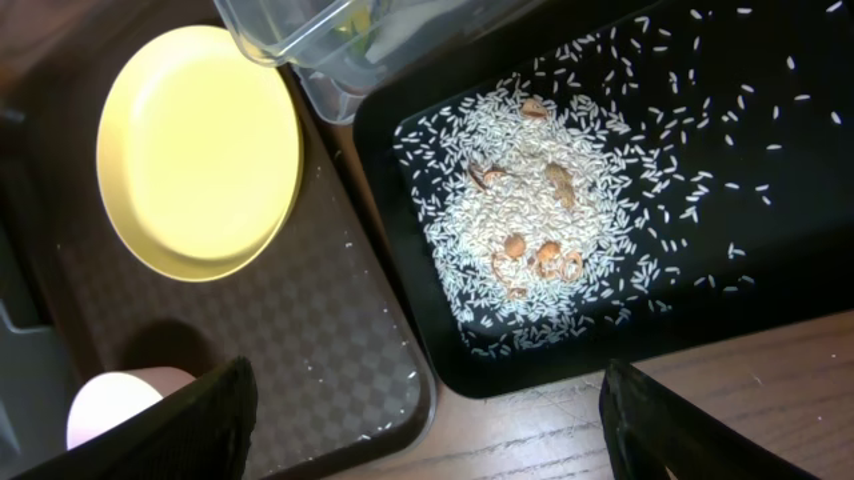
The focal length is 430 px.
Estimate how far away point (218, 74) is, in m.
0.325
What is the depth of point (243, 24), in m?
0.202
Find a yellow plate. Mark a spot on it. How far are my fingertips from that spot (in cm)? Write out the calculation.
Where the fingertips would meet: at (422, 397), depth ≈ 9.5 cm
Yellow plate: at (200, 146), depth ≈ 33.4 cm
Forward = object depth − fingertip depth = 33.4 − 9.5 = 23.9 cm
Right of the fingertips ≈ -17.2 cm
Down from the fingertips ≈ -10.6 cm
Distance = √(forward² + right² + down²) = √(23.9² + (-17.2)² + (-10.6)²) = 31.3 cm
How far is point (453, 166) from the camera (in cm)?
27.8
